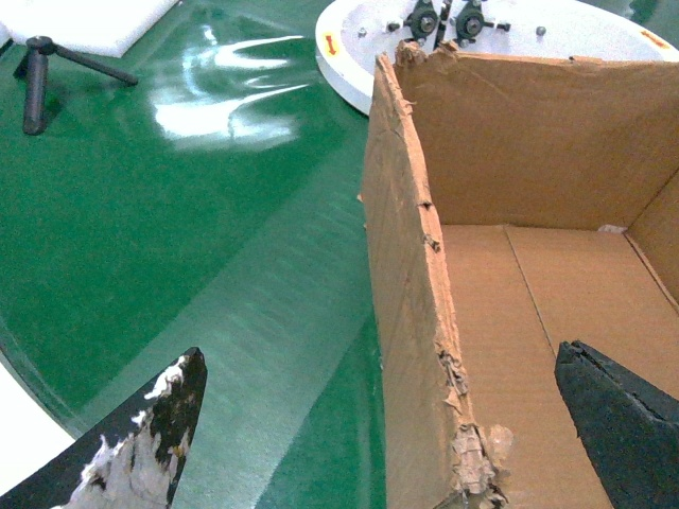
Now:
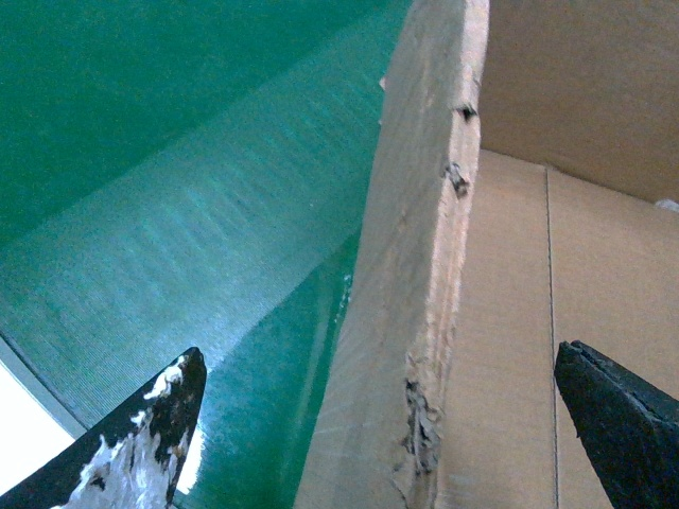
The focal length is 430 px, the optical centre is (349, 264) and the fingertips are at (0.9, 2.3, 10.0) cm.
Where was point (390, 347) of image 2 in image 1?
[423, 350]
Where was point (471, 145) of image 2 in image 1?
[435, 222]
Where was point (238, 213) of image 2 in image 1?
[274, 323]
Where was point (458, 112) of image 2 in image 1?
[421, 206]
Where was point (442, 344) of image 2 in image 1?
[452, 330]
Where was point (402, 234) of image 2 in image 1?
[409, 289]
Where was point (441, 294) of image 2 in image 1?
[442, 305]
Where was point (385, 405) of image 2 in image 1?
[431, 377]
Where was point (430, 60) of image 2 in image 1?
[393, 178]
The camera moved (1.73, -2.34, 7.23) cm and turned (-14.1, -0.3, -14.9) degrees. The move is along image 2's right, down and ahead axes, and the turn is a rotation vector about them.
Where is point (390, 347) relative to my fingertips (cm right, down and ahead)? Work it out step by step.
Same point in image 1: (423, 350)
Lens distortion: small
With the camera's turn undone = (423, 350) rotated by (14.1, 0.3, 14.9) degrees = (413, 260)
Disparity in y = 260 − 347 = -87 px
Pixels from centre = 260 − 264 = -4 px
Depth = (focal length × move down − pixels from centre × move ahead) ÷ disparity = (430 × (-2.34) − (-4) × 7.23) ÷ (-87) = (-1006.2 − (-28.92)) ÷ (-87) = -977.28 ÷ (-87) = 11.2 cm
Right of the camera = (x − centre x) × depth ÷ focal length = (390 − 349) × 11.2 ÷ 430 = 1.1 cm
Down from the camera = (y − centre y) × depth ÷ focal length = (347 − 264) × 11.2 ÷ 430 = 2.2 cm
From the fingertips = (right, down, depth) − fingertips = (1.1, 2.2, 11.2) − (0.9, 2.3, 10.0) = (0.2, -0.1, 1.2) cm
Is that point where the fingertips would close? maybe
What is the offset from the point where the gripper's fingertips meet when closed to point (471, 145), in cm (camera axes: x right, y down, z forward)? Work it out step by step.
Same point in image 1: (435, 222)
Lens distortion: small
With the camera's turn undone = (435, 222) rotated by (14.1, 0.3, 14.9) degrees = (464, 137)
Disparity in y = 137 − 145 = -8 px, too small to triangulate
Estimated depth ≈ 12.2 cm
Right of the camera = (x − centre x) × depth ÷ focal length = (471 − 349) × 12.2 ÷ 430 = 3.5 cm
Down from the camera = (y − centre y) × depth ÷ focal length = (145 − 264) × 12.2 ÷ 430 = -3.4 cm
From the fingertips = (right, down, depth) − fingertips = (3.5, -3.4, 12.2) − (0.9, 2.3, 10.0) = (2.6, -5.7, 2.2) cm
Is that point where the fingertips would close? no
